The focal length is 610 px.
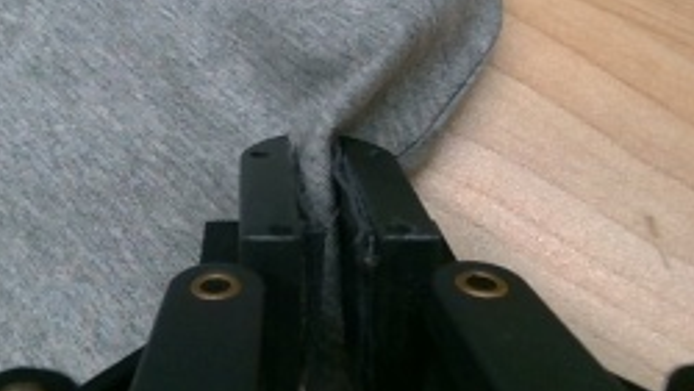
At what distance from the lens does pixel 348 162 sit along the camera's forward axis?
0.089 meters

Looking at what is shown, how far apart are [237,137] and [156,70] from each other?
0.022m

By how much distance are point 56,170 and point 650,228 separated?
0.104m

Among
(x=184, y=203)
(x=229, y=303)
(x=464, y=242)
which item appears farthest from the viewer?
(x=464, y=242)

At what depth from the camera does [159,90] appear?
10.2cm

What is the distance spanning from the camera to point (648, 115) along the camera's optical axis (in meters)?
0.123

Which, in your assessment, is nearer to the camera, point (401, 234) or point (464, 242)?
point (401, 234)

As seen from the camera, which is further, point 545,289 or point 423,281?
point 545,289

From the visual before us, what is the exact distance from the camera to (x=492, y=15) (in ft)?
0.398

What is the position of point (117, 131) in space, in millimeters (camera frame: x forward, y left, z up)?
(98, 39, 11)

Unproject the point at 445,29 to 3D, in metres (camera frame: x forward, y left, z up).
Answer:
(0.101, -0.016, 0.028)

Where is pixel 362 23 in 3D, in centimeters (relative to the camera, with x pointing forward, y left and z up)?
(9.7, -0.2, 2.8)

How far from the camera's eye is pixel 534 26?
13.0cm

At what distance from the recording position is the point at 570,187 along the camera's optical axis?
119mm

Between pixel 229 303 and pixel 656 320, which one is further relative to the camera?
pixel 656 320

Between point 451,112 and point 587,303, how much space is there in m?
0.040

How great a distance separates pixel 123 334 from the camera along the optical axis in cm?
8.7

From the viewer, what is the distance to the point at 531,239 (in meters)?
0.115

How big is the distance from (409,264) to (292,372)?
0.78 inches

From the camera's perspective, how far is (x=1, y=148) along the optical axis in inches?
3.86

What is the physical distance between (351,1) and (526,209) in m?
0.050

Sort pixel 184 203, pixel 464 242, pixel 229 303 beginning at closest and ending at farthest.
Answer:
pixel 229 303 < pixel 184 203 < pixel 464 242

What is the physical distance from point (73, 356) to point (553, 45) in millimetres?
108
